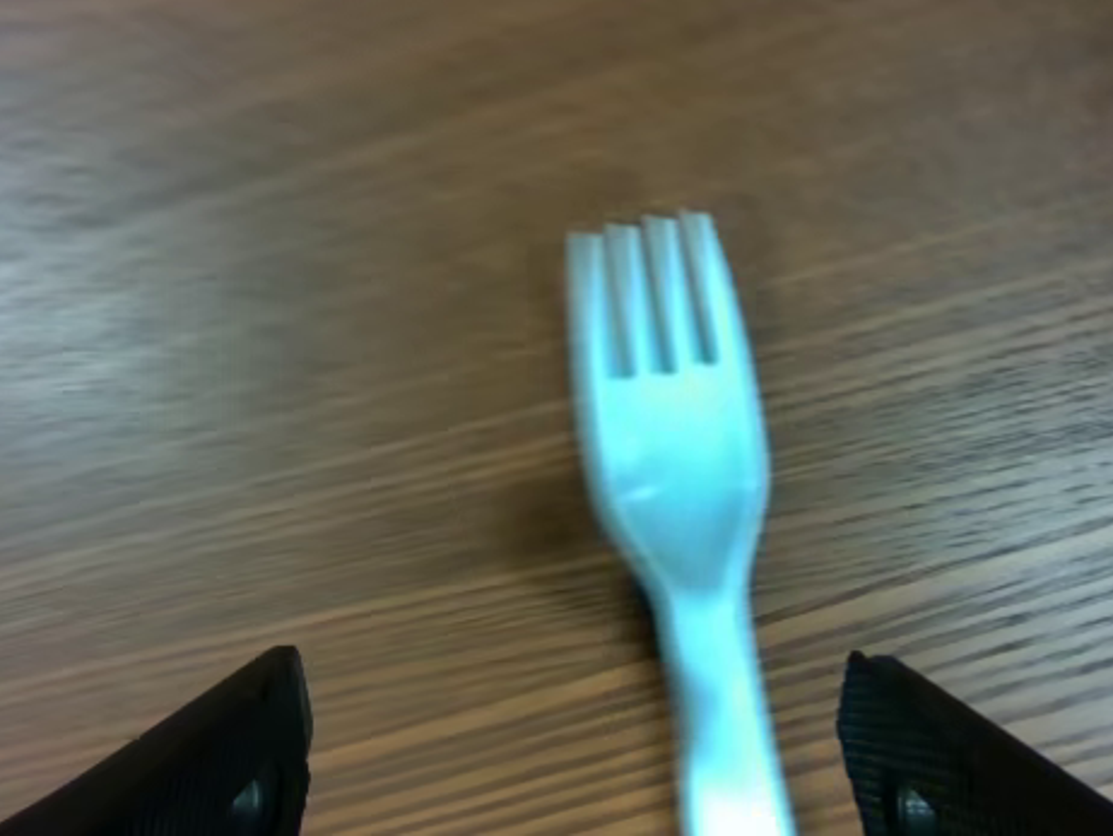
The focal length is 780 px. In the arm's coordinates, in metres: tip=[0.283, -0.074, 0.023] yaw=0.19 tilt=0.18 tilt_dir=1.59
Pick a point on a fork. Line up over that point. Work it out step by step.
Fork: pixel (668, 413)
Where the gripper would land: (588, 555)
Gap right in the image ≈ 0.012 m
Gap up in the image ≈ 0.026 m
Image right, in the arm's axes = (cos(yaw), sin(yaw)) = (cos(0.19), sin(0.19)) = (0.982, 0.189)
Image up, in the arm's axes = (-sin(yaw), cos(yaw)) = (-0.189, 0.982)
Move = gap right * image right + gap up * image up = 0.012 * (0.982, 0.189) + 0.026 * (-0.189, 0.982) = (0.007, 0.028) m
Target = tip + move = (0.283, -0.074) + (0.007, 0.028) = (0.290, -0.046) m
Distance to move = sqrt(0.007^2 + 0.028^2) = 0.029 m
Lined up already (within 0.02 m)? 0.029 >= 0.02, so no
